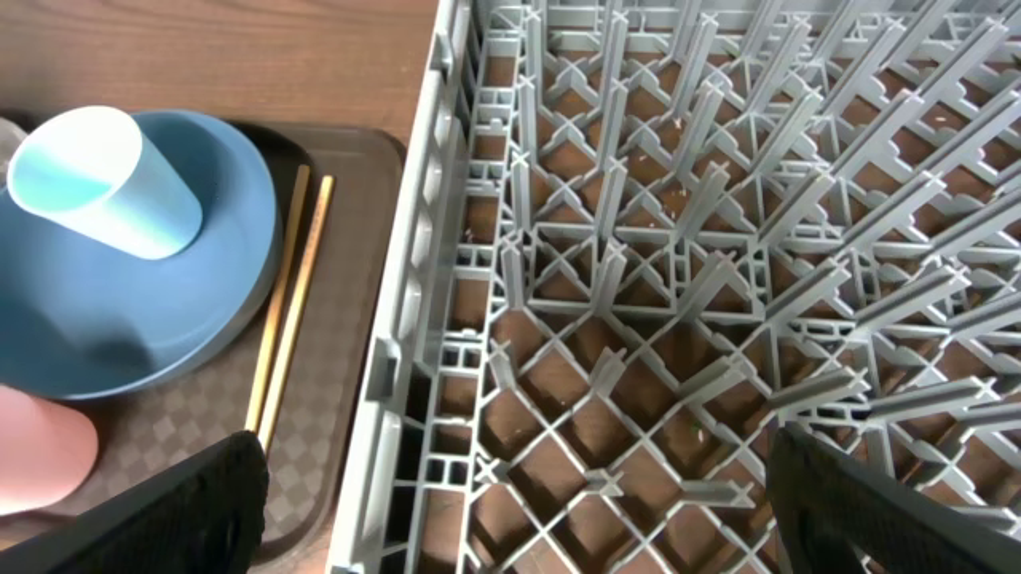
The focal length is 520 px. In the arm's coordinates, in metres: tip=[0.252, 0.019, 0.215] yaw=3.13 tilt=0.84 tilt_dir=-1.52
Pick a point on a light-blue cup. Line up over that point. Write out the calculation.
Light-blue cup: pixel (93, 180)
Where the gripper would land: (533, 499)
Gap right in the image ~ -0.281 m
Gap up in the image ~ 0.186 m
Image right, in the arm's axes = (cos(yaw), sin(yaw)) = (cos(3.13), sin(3.13)) = (-1.000, 0.012)
Image up, in the arm's axes = (-sin(yaw), cos(yaw)) = (-0.012, -1.000)
Move = gap right * image right + gap up * image up = -0.281 * (-1.000, 0.012) + 0.186 * (-0.012, -1.000) = (0.279, -0.189) m
New position = tip + move = (0.252, 0.019) + (0.279, -0.189) = (0.531, -0.170) m
Length of the move = sqrt(0.279**2 + (-0.189)**2) = 0.337 m
Lined up before moving (within 0.02 m)? 0.337 >= 0.02, so no
